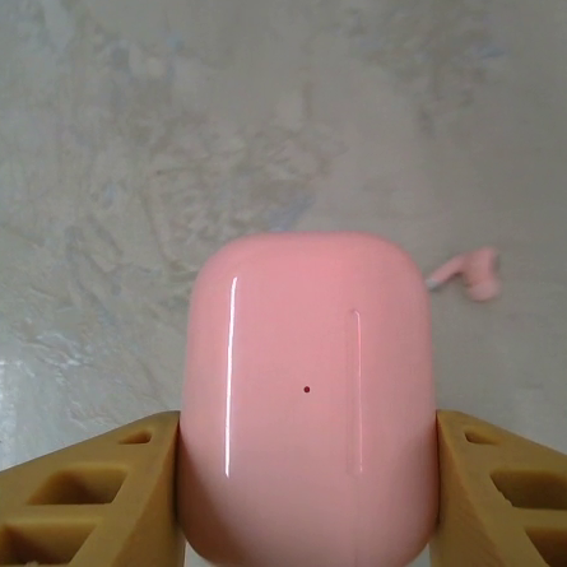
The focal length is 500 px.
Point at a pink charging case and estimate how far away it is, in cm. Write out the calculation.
Pixel: (307, 455)
Opposite edges: (184, 400), (433, 400)
Apparent size = 433 − 184 = 249 px
Actual size ≈ 4.2 cm
Distance = focal length × actual size / apparent size = 500 × 4.2 / 249 = 8.4 cm
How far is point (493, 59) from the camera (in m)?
0.295
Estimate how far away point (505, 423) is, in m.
0.198
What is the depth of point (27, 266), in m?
0.204
